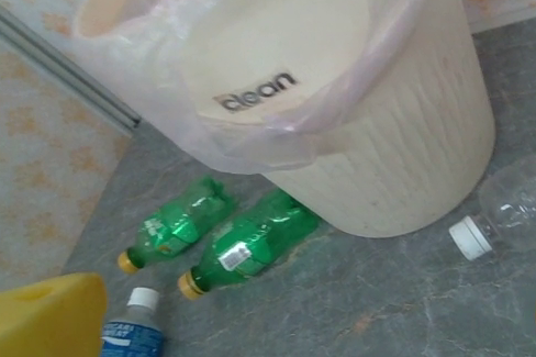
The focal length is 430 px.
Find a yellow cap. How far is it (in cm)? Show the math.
Position in the image: (191, 291)
Edge pixels: (181, 276), (196, 298)
Size in the image = √((196 − 181)² + (298 − 276)²) = 27 px
Real size ≈ 2.8 cm
Depth = focal length × real size ÷ size in the image = 430 × 2.8 ÷ 27 = 44.6 cm
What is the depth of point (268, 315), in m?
0.433
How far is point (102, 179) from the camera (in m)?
0.841
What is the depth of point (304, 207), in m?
0.443
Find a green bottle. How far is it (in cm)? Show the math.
Position in the image: (187, 219)
Edge pixels: (121, 267), (223, 191)
Size in the image = √((223 − 121)² + (267 − 191)²) = 127 px
Real size ≈ 15.9 cm
Depth = focal length × real size ÷ size in the image = 430 × 15.9 ÷ 127 = 53.8 cm
